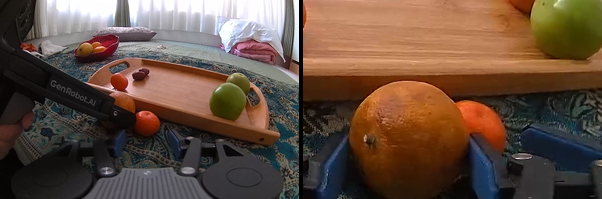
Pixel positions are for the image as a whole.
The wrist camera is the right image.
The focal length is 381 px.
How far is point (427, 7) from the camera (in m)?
0.268
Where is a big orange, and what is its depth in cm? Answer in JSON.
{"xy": [409, 141], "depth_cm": 13.0}
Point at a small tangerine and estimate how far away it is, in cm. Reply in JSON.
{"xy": [484, 120], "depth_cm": 17.9}
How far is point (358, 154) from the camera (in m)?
0.136
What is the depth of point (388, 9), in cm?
25.4
